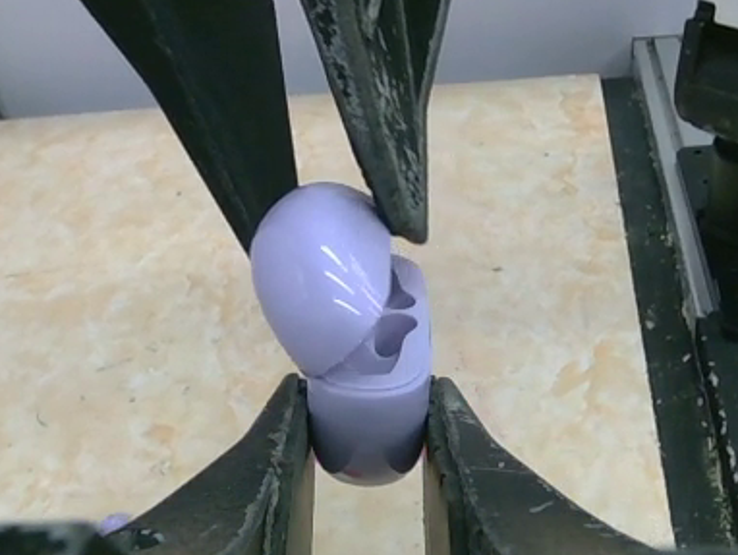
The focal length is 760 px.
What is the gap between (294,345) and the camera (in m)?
0.116

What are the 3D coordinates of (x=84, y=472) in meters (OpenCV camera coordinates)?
(-0.162, 0.111, 0.423)

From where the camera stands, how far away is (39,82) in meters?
0.866

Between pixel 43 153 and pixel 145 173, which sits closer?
pixel 145 173

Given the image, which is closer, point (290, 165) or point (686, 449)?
point (290, 165)

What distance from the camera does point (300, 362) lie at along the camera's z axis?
0.118 m

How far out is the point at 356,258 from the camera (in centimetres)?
11.5

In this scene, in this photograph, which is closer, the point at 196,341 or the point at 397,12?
the point at 397,12

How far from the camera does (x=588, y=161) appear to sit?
1.934ft

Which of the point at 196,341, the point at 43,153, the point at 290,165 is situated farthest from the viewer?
the point at 43,153

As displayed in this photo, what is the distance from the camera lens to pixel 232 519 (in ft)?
0.263

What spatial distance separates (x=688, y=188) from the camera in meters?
0.527

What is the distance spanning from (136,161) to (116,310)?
0.219m

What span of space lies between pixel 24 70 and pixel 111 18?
2.735ft

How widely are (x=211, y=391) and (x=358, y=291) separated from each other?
365 millimetres

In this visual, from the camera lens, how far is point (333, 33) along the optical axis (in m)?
0.118

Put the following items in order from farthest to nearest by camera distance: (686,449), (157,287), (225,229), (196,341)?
(225,229) → (157,287) → (196,341) → (686,449)

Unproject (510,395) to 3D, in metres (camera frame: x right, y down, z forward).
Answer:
(0.079, 0.066, 0.420)

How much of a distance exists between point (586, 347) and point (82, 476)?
298 mm

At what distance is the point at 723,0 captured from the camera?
39.0 cm

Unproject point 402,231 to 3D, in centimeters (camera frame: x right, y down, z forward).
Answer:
(0.6, -0.8, 13.0)

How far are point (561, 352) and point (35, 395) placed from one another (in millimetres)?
330

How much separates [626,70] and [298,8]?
1.079 ft
